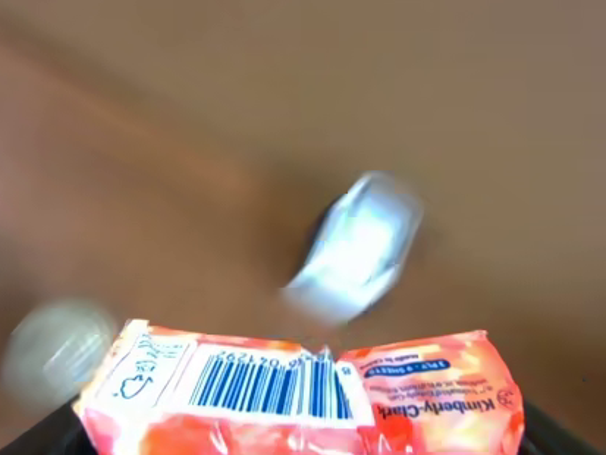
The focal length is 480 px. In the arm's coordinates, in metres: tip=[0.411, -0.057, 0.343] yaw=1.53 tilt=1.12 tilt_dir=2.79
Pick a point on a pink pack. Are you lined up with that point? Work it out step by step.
Pink pack: at (301, 414)
Going straight down, the gripper lands at: (296, 392)
Offset right in the image ~ -0.014 m
Offset up in the image ~ -0.010 m
Image right, in the arm's axes = (cos(yaw), sin(yaw)) = (cos(1.53), sin(1.53)) = (0.041, 0.999)
Image up, in the arm's axes = (-sin(yaw), cos(yaw)) = (-0.999, 0.041)
Move = offset right * image right + offset up * image up = -0.014 * (0.041, 0.999) + (-0.010) * (-0.999, 0.041) = (0.009, -0.014) m
New position = tip + move = (0.411, -0.057) + (0.009, -0.014) = (0.420, -0.071) m
Length of the move = sqrt(0.009**2 + (-0.014)**2) = 0.017 m
Lined up (within 0.02 m)? 0.017 < 0.02, so yes
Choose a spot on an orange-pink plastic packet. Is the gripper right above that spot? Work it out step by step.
Orange-pink plastic packet: at (420, 417)
Going straight down, the gripper lands at: (296, 392)
Offset right in the image ~ 0.002 m
Offset up in the image ~ -0.010 m
Image right, in the arm's axes = (cos(yaw), sin(yaw)) = (cos(1.53), sin(1.53)) = (0.041, 0.999)
Image up, in the arm's axes = (-sin(yaw), cos(yaw)) = (-0.999, 0.041)
Move = offset right * image right + offset up * image up = 0.002 * (0.041, 0.999) + (-0.010) * (-0.999, 0.041) = (0.010, 0.002) m
New position = tip + move = (0.411, -0.057) + (0.010, 0.002) = (0.421, -0.055) m
Length of the move = sqrt(0.010**2 + 0.002**2) = 0.010 m
Lined up (within 0.02 m)? 0.010 < 0.02, so yes
